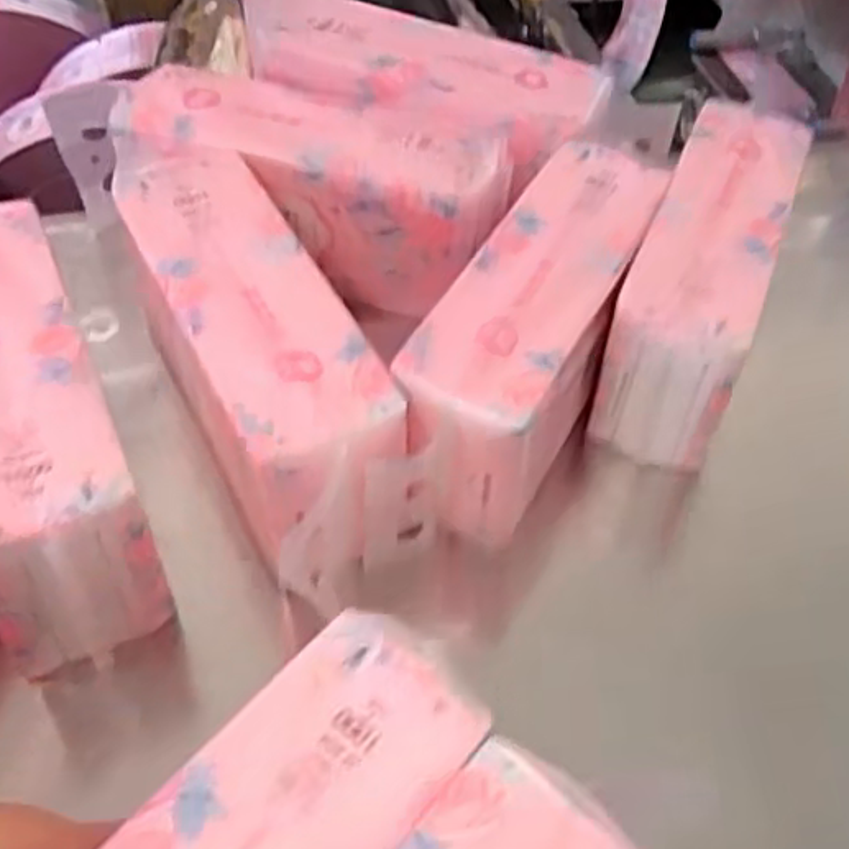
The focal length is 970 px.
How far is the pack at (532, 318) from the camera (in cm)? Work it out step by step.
Endpoints: (641, 156), (440, 519)
Physical size ≈ 27.3 cm
Apparent size = √((641 - 440)² + (519 - 156)²) = 415 px
Distance = focal length · physical size / apparent size = 970 · 27.3 / 415 = 63.8 cm
